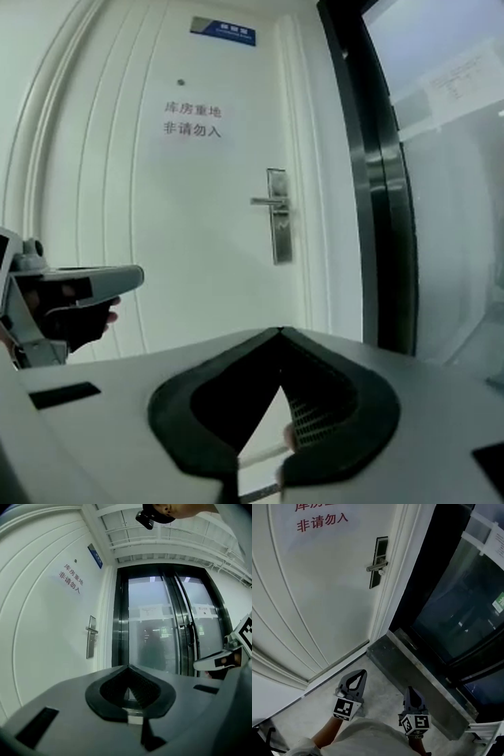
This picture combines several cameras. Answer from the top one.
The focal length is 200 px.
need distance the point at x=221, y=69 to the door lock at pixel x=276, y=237 672 mm
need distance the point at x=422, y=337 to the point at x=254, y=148 1005 mm
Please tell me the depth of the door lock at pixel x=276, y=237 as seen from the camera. 690 mm
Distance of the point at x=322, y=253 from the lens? 701 mm
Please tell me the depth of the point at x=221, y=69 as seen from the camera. 606 mm
